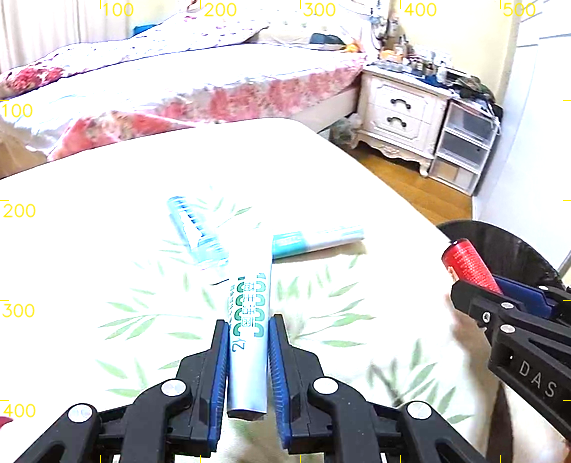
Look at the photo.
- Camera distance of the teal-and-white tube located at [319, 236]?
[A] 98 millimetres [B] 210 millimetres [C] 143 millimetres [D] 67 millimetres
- [B] 210 millimetres
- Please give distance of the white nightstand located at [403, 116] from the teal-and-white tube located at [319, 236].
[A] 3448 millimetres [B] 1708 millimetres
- [B] 1708 millimetres
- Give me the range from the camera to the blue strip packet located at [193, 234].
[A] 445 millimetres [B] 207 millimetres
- [B] 207 millimetres
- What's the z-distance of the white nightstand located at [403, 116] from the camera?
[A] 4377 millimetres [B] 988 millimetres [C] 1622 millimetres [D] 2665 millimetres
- [C] 1622 millimetres
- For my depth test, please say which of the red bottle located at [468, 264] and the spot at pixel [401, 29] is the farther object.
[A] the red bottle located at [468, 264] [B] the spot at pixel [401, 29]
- [B] the spot at pixel [401, 29]
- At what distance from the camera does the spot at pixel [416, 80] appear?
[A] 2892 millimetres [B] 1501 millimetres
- [B] 1501 millimetres
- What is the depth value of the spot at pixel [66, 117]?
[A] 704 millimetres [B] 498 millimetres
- [B] 498 millimetres
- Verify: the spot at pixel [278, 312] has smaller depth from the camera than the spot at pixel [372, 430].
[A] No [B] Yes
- [A] No
